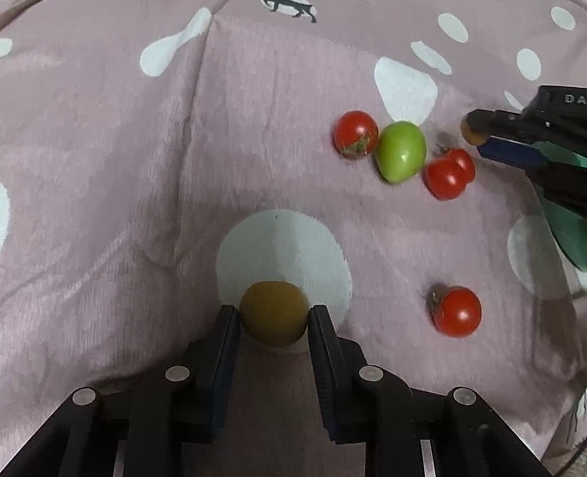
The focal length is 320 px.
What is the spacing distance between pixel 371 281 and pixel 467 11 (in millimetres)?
600

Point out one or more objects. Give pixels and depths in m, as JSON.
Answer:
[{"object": "bed", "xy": [73, 139], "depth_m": 0.136}]

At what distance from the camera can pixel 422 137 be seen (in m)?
0.184

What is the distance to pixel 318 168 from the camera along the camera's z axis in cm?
17.7

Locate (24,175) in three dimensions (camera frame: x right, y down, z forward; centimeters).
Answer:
(-14.0, -3.2, 11.7)

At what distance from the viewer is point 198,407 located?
0.068 metres

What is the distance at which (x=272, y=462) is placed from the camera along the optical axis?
100 mm

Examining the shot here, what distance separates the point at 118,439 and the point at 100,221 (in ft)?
0.322

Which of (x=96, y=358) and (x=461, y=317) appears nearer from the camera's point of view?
(x=96, y=358)

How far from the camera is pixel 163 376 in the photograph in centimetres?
7.4

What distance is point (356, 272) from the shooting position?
0.514ft

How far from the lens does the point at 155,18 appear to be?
0.201 m

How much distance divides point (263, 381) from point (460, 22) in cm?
64.2

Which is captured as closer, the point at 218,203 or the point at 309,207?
the point at 218,203

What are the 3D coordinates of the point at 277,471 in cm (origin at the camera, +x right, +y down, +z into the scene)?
(-0.5, 9.2, 9.9)

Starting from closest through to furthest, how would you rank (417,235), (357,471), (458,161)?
(357,471)
(417,235)
(458,161)

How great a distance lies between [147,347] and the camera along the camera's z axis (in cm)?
9.2

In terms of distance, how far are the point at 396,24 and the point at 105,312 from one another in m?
0.475
